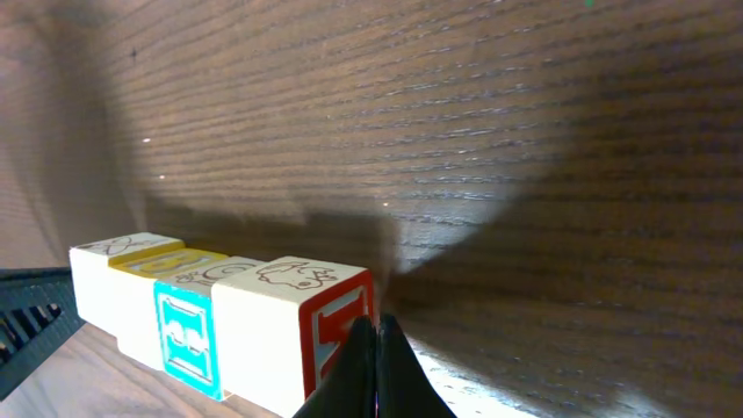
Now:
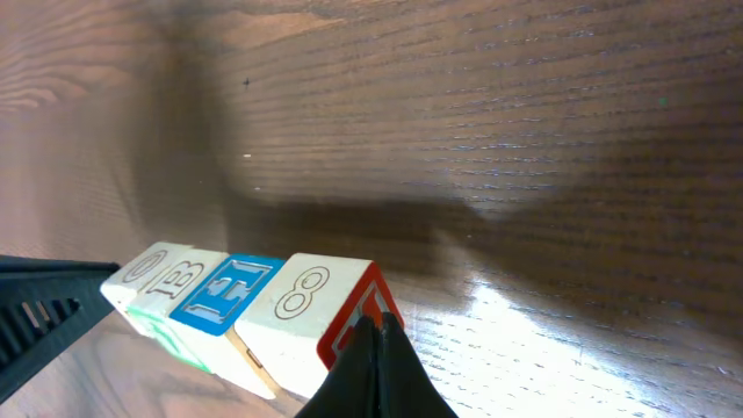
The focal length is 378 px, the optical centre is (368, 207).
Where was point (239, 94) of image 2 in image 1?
[129, 69]
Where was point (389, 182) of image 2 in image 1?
[294, 152]
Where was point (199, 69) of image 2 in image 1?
[84, 44]
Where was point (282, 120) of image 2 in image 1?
[175, 93]
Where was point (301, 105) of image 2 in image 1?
[192, 71]
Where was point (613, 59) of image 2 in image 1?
out of view
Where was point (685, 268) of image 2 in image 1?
[634, 217]
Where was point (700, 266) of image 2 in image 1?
[652, 212]
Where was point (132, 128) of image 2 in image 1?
[30, 124]
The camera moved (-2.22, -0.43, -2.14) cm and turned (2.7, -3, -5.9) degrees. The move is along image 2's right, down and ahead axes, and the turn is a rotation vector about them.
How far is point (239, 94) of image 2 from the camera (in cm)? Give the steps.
In image 1: (129, 69)
Lens distortion: small
Without the rotation = (129, 69) rotated by (-2.7, 3, 5.9) degrees = (173, 71)
Disparity in x = 173 - 239 = -66 px
Pixels from centre = 173 - 368 = -195 px
Depth = (focal length * move right - pixels from centre * move ahead) / disparity = (378 * (-2.22) - (-195) * (-2.14)) / (-66) = (-839.16 - 417.3) / (-66) = -1256.46 / (-66) = 19.0 cm
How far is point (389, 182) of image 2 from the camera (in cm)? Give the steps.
In image 1: (294, 152)
Lens distortion: small
Without the rotation = (294, 152) rotated by (-2.7, 3, 5.9) degrees = (320, 164)
Disparity in x = 320 - 389 = -69 px
Pixels from centre = 320 - 368 = -48 px
Depth = (focal length * move right - pixels from centre * move ahead) / disparity = (378 * (-2.22) - (-48) * (-2.14)) / (-69) = (-839.16 - 102.72) / (-69) = -941.88 / (-69) = 13.7 cm
